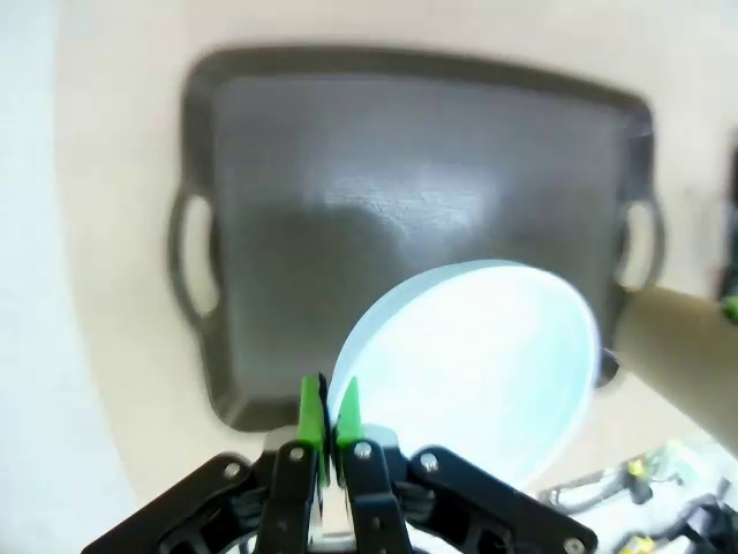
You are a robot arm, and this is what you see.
Point <196, 204> lies at roughly 279 millimetres from the camera.
The real-world distance between point <512, 458> and point <601, 373> is approximately 264 millimetres.
Point <625, 343> appears at a camera distance of 345 millimetres.
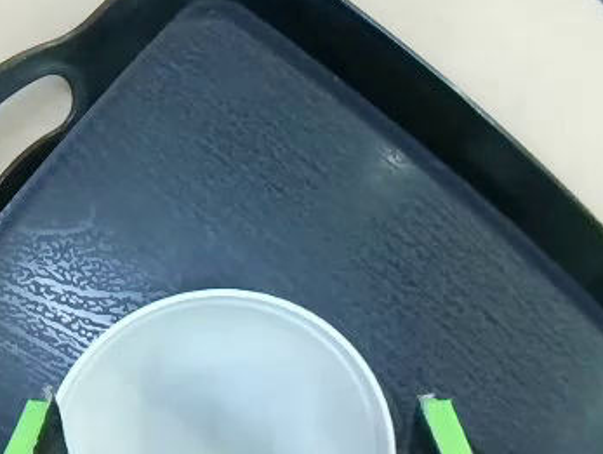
Point <391, 232> lies at roughly 274 millimetres from the camera.
The real-world distance between point <0, 25> and point <410, 157> is approximately 194 millimetres.
Point <0, 25> appears at a camera distance of 246 millimetres.
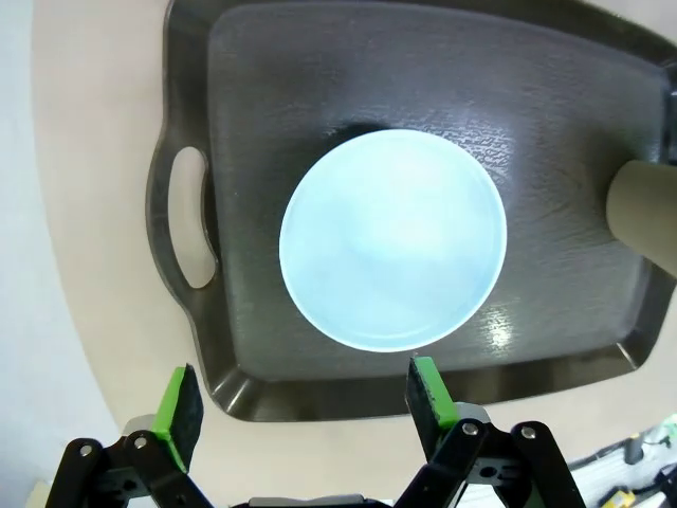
Point <211, 57> lies at roughly 196 millimetres from the camera.
The real-world distance between point <206, 101> and point <299, 84> is approximately 56 millimetres.
Point <206, 101> appears at a camera distance of 204 millimetres.
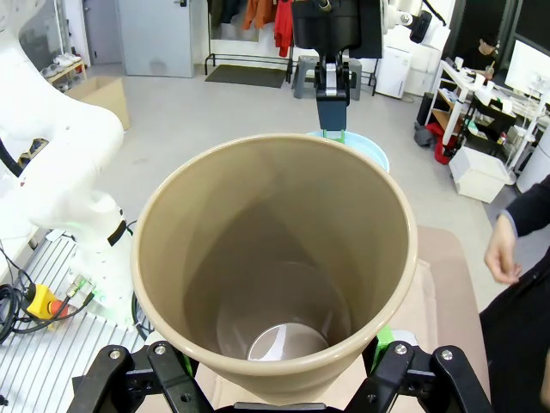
Point <347, 40> lies at roughly 231 millimetres from the camera.
The real-world distance between point <140, 37> and point <48, 42> is approximately 1293 millimetres.
Point <473, 178> appears at a camera distance of 2018 millimetres.
